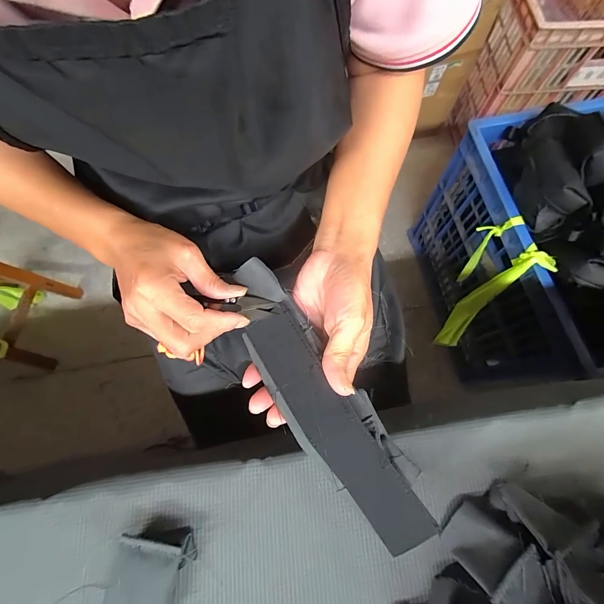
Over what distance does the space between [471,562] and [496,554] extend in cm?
1.9

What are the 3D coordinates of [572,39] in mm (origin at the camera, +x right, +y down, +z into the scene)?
(864, -837, 976)

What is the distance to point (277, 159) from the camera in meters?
0.203

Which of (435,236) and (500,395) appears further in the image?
(435,236)

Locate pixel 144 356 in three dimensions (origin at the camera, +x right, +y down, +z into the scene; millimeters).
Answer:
(-574, 199, 1117)

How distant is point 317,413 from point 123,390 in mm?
1066

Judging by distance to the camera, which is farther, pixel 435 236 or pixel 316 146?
pixel 435 236

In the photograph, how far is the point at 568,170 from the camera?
0.607 metres

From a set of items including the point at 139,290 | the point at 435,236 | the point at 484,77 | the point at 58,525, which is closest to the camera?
the point at 139,290

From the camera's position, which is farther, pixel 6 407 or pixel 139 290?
pixel 6 407

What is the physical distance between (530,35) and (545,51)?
9.8cm

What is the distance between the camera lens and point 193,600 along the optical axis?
23.2 centimetres

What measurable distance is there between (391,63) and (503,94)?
124.8cm

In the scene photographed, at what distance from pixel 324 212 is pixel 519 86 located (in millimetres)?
1354

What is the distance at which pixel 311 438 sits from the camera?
8.19 inches

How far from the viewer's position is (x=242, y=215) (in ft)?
1.008

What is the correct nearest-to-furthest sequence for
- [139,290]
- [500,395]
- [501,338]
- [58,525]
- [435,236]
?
1. [139,290]
2. [58,525]
3. [501,338]
4. [500,395]
5. [435,236]

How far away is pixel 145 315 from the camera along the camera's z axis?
0.676 feet

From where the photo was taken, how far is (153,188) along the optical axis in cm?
26.0

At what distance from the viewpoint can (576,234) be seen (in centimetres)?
61.0

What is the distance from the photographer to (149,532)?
0.790 feet

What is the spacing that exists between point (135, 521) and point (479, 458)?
0.289m

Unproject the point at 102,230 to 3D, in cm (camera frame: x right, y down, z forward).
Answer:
(-15.3, -5.5, 23.3)
